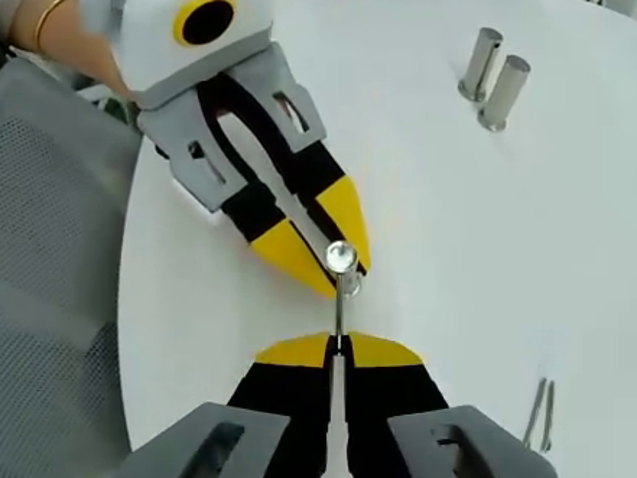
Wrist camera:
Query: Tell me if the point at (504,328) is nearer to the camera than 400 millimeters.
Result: Yes
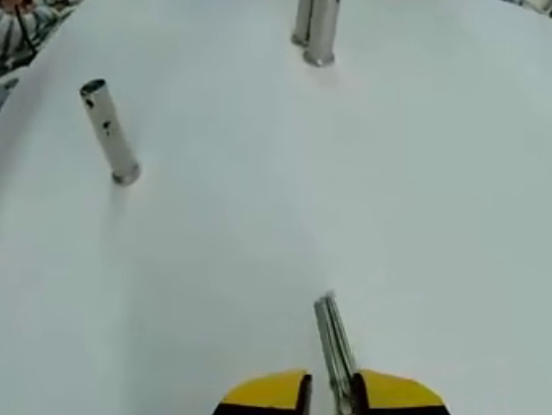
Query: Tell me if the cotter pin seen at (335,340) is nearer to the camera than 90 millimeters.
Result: No
